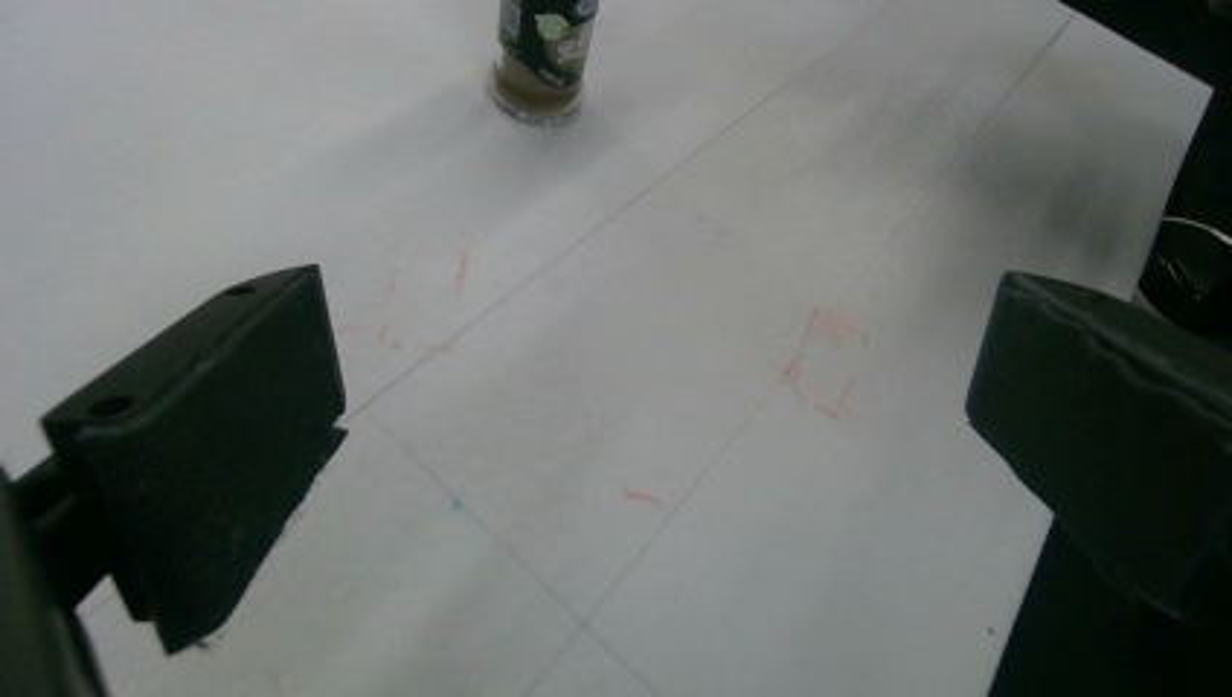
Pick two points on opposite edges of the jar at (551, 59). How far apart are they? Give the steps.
Real span ~ 3.6 cm
Edge pixels: (496, 54), (586, 63)
Span in pixels = sqrt((586 - 496)**2 + (63 - 54)**2) = 90 px
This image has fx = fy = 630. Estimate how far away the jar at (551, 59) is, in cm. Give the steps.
Distance from the camera = focal length * real span / span in pixels = 630 * 3.6 / 90 = 25.2 cm
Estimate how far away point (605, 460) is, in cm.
20.3
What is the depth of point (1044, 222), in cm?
32.6
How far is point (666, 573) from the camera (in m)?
0.19
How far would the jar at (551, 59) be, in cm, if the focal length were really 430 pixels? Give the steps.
Distance from the camera = focal length * real span / span in pixels = 430 * 3.6 / 90 = 17.2 cm
